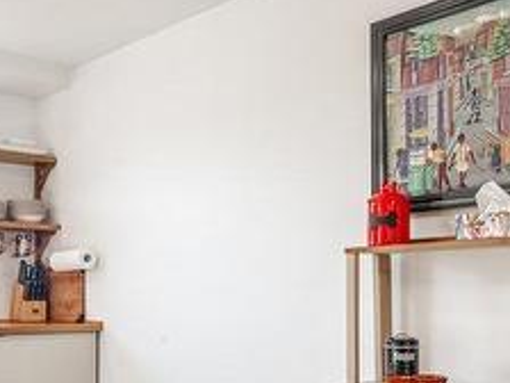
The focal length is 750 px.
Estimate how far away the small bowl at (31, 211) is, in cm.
430.9
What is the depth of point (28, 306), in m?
4.309
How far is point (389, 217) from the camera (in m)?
2.404
